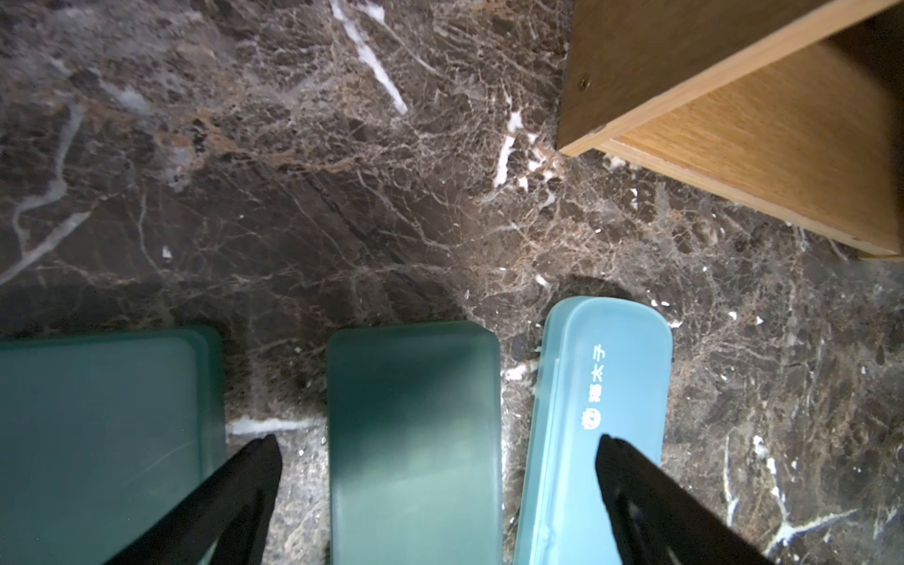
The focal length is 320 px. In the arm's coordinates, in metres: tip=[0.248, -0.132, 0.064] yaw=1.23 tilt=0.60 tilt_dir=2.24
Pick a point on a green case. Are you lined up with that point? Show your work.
Green case: at (412, 381)
Where the gripper would land, going straight down: (422, 420)
Offset right in the image ≈ -0.004 m
Offset up in the image ≈ 0.014 m
Image right, in the arm's axes = (cos(yaw), sin(yaw)) = (cos(1.23), sin(1.23)) = (0.334, 0.942)
Image up, in the arm's axes = (-sin(yaw), cos(yaw)) = (-0.942, 0.334)
Move = offset right × image right + offset up × image up = -0.004 × (0.334, 0.942) + 0.014 × (-0.942, 0.334) = (-0.015, 0.001) m
New position = tip + move = (0.248, -0.132) + (-0.015, 0.001) = (0.233, -0.131) m
Length of the move = √((-0.015)² + 0.001²) = 0.015 m
Lined up (within 0.02 m)? 0.015 < 0.02, so yes
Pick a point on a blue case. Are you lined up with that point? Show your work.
Blue case: at (607, 338)
Where the gripper would land, going straight down: (422, 420)
Offset right in the image ≈ 0.097 m
Offset up in the image ≈ 0.024 m
Image right, in the arm's axes = (cos(yaw), sin(yaw)) = (cos(1.23), sin(1.23)) = (0.334, 0.942)
Image up, in the arm's axes = (-sin(yaw), cos(yaw)) = (-0.942, 0.334)
Move = offset right × image right + offset up × image up = 0.097 × (0.334, 0.942) + 0.024 × (-0.942, 0.334) = (0.010, 0.099) m
New position = tip + move = (0.248, -0.132) + (0.010, 0.099) = (0.258, -0.033) m
Length of the move = √(0.010² + 0.099²) = 0.100 m
Lined up (within 0.02 m)? 0.100 ≥ 0.02, so no
